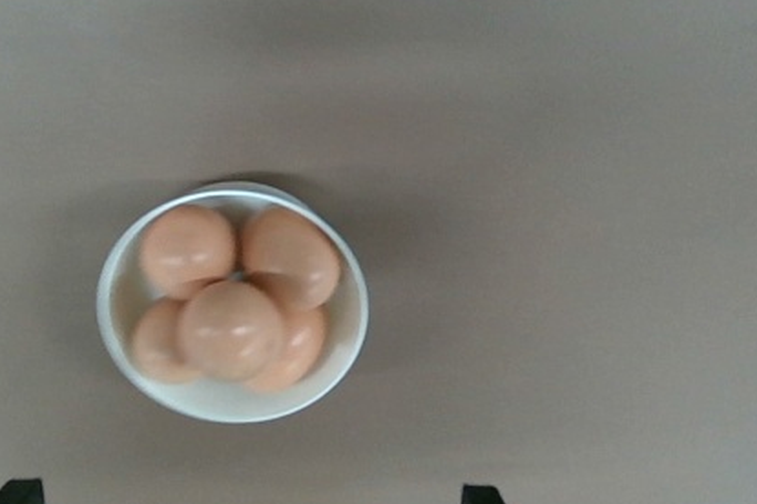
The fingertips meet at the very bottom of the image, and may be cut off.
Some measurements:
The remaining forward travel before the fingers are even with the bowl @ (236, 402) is 17.9 cm.
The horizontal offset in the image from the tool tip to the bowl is 2.1 cm left.
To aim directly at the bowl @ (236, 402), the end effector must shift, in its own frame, down.
